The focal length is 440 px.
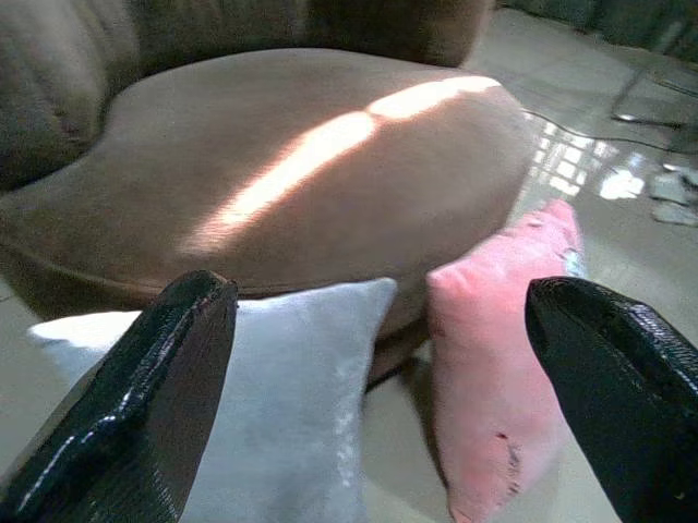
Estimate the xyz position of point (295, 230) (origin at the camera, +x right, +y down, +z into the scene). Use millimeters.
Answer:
(-48, -27, 414)

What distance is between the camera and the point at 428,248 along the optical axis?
474 millimetres

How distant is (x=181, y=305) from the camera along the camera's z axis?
7.6cm

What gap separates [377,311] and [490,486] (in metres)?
0.342

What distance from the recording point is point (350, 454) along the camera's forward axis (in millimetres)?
418

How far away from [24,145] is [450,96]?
511 mm

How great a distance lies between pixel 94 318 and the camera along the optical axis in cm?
32.9

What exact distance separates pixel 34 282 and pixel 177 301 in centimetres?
42.8

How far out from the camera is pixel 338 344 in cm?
36.7

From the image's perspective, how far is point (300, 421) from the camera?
0.358m

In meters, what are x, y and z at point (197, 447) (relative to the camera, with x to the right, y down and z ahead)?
(-0.026, 0.034, 0.080)

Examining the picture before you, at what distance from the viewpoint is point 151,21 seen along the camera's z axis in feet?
2.052

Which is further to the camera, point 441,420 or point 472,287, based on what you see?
point 441,420

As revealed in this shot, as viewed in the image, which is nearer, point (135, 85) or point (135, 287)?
point (135, 287)

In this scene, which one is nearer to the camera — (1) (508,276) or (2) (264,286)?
(2) (264,286)

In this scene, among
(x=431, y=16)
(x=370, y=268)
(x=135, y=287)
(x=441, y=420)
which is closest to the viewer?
(x=135, y=287)

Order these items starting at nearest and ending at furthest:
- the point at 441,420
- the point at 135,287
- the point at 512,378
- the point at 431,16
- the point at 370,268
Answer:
the point at 135,287
the point at 370,268
the point at 512,378
the point at 441,420
the point at 431,16

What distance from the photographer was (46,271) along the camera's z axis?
403 mm

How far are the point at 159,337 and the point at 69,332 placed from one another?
300mm

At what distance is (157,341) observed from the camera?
0.067 m

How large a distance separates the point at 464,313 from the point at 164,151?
0.353 m

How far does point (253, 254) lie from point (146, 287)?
0.305 ft

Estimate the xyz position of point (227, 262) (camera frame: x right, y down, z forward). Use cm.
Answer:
(-10.4, 0.3, 39.0)
